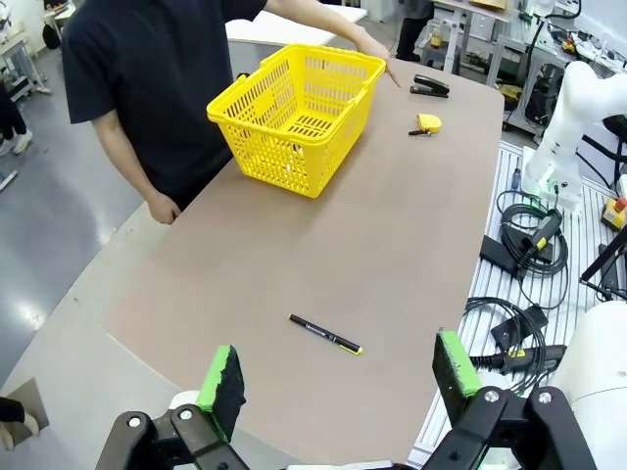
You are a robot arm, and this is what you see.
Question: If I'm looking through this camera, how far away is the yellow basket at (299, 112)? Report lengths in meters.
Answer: around 0.905 m

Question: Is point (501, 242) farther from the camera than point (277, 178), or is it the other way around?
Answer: point (501, 242)

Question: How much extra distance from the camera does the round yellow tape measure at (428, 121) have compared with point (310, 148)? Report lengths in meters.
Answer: around 0.287 m

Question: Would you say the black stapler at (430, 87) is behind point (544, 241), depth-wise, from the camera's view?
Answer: yes

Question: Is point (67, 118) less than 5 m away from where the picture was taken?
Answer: yes

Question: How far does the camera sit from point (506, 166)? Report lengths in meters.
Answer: around 1.003 m

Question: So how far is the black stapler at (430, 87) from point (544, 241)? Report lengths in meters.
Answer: around 0.565 m

